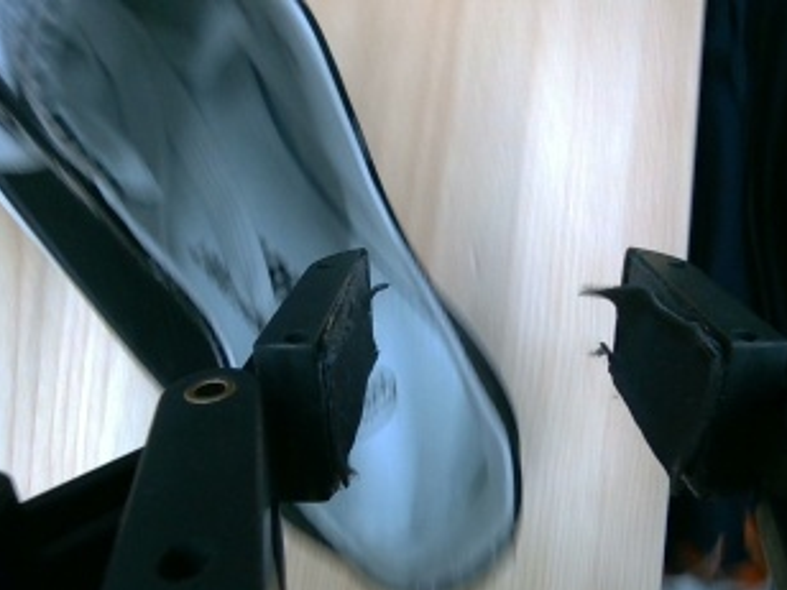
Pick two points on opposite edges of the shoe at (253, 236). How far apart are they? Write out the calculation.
Real span ≈ 9.5 cm
Endpoints: (134, 351), (358, 137)
Apparent span = sqrt((358 - 134)^2 + (351 - 137)^2) = 310 px
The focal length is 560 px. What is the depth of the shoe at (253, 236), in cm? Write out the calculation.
Depth = focal length * real span / apparent span = 560 * 9.5 / 310 = 17.2 cm
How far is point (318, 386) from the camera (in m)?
0.076
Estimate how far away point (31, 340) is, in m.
0.165
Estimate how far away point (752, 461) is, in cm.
8.1
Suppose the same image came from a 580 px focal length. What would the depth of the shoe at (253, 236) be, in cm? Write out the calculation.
Depth = focal length * real span / apparent span = 580 * 9.5 / 310 = 17.8 cm
